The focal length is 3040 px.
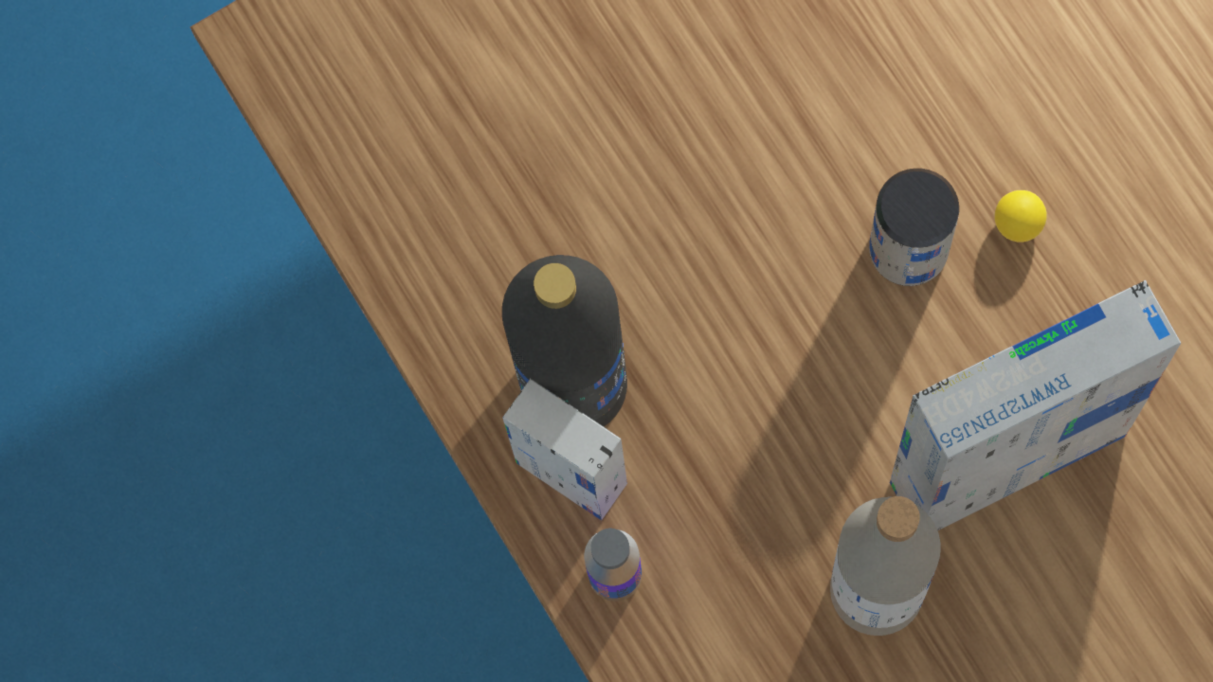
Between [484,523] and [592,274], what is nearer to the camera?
[592,274]

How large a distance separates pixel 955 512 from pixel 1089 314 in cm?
28.9

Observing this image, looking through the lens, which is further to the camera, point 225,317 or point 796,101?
point 225,317

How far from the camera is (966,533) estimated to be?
246.3 cm

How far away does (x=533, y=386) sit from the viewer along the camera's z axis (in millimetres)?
2333

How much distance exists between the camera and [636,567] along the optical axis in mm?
2380

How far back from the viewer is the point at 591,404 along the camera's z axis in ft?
7.888

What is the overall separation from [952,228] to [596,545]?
0.379 meters

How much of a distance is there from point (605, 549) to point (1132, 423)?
0.441m

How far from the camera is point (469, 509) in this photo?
3365mm

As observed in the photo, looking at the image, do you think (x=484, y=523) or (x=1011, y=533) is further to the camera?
(x=484, y=523)

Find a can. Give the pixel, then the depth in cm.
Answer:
(914,226), 240.2 cm

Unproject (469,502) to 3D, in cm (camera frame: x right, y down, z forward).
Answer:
(-15.2, 17.9, 336.7)

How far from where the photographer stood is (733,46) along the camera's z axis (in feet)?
8.447

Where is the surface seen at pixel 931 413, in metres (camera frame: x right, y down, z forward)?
(0.232, 0.052, 2.174)

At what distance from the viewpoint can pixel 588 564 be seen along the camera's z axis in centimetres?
237.5

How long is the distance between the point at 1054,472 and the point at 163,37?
4.725 ft

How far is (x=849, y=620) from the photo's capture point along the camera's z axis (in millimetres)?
2426

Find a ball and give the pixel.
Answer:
(1020, 216)
